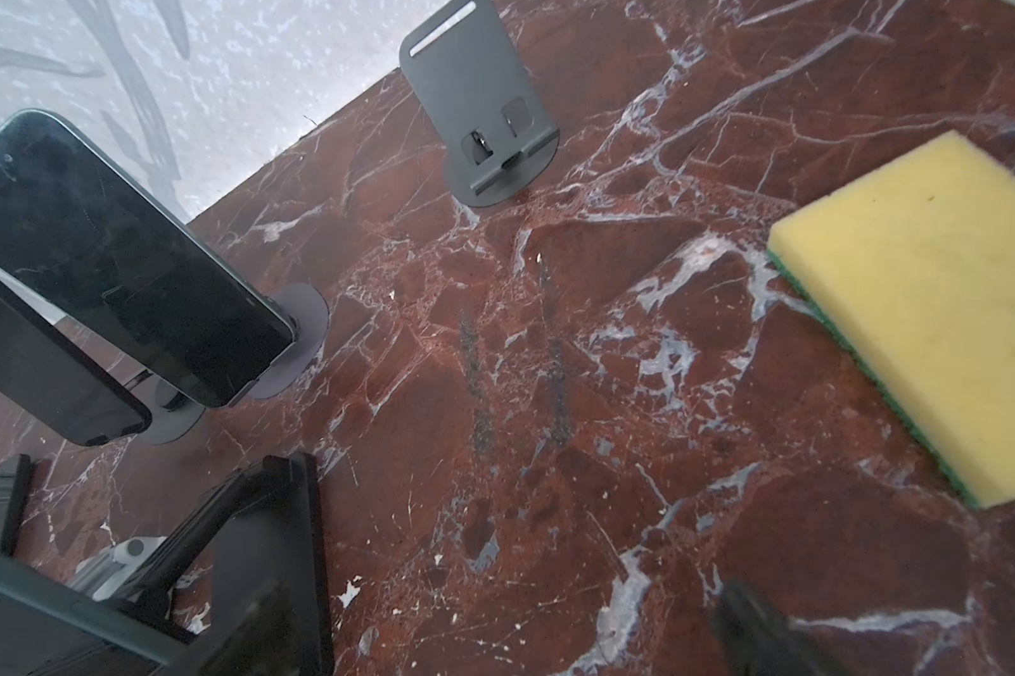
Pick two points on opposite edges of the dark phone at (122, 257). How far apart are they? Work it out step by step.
Real size: about 7.0 cm
Endpoints: (71, 315), (163, 211)
Size in the image = sqrt((163 - 71)^2 + (315 - 211)^2) = 139 px
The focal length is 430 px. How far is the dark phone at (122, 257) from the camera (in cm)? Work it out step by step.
Depth = focal length * real size / size in the image = 430 * 7.0 / 139 = 21.7 cm
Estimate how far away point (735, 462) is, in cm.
17.3
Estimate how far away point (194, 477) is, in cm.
29.3
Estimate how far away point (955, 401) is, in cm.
13.7
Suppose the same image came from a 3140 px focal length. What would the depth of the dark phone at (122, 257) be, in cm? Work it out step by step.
Depth = focal length * real size / size in the image = 3140 * 7.0 / 139 = 158.1 cm
